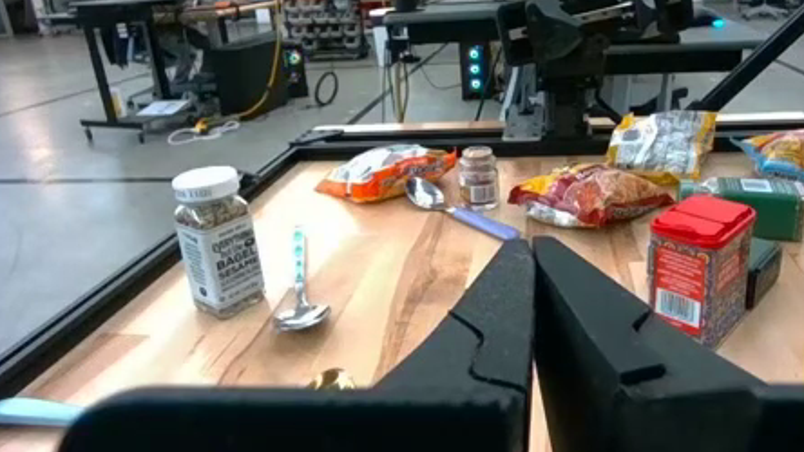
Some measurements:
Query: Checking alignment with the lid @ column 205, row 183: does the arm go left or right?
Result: left
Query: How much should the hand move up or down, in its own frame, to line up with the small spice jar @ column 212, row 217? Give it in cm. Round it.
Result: down 13 cm
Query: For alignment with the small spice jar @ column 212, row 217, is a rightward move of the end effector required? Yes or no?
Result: no
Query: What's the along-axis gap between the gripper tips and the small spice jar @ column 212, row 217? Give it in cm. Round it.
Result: 29 cm
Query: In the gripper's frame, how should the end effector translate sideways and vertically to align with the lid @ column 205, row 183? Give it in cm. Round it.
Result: left 21 cm, down 11 cm
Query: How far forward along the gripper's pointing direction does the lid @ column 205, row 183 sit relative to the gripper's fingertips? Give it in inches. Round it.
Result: 12 in
